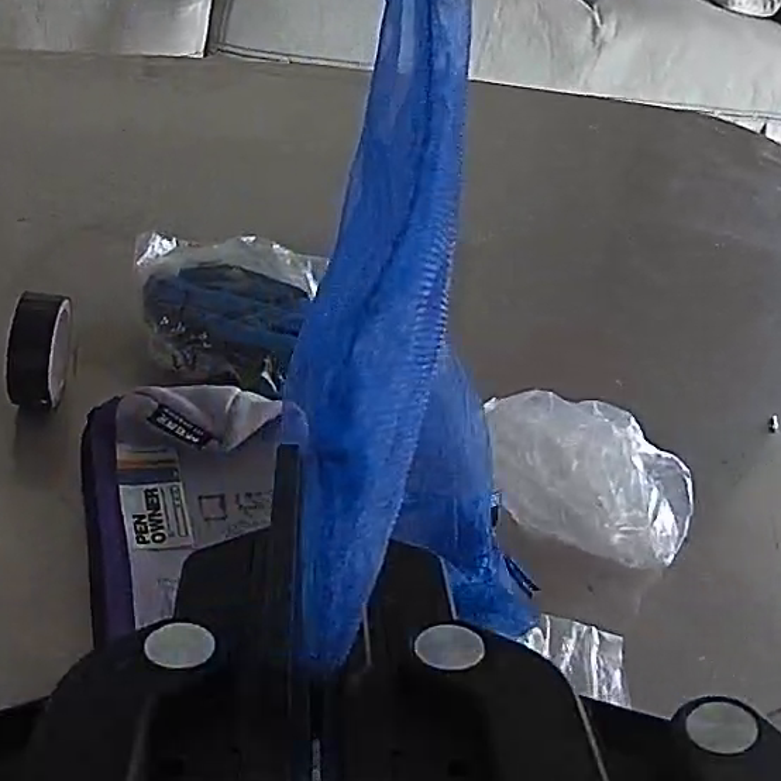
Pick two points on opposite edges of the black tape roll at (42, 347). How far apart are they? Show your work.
Actual size ~ 5.0 cm
Edge pixels: (32, 417), (45, 293)
Apparent size = sqrt((45 - 32)**2 + (417 - 293)**2) = 125 px
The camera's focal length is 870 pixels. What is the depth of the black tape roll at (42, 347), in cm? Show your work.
Distance from the camera = focal length * actual size / apparent size = 870 * 5.0 / 125 = 34.8 cm
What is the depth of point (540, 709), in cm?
6.7
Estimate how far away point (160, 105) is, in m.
0.666
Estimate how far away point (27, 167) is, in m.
0.543
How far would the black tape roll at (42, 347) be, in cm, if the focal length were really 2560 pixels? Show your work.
Distance from the camera = focal length * actual size / apparent size = 2560 * 5.0 / 125 = 102.4 cm
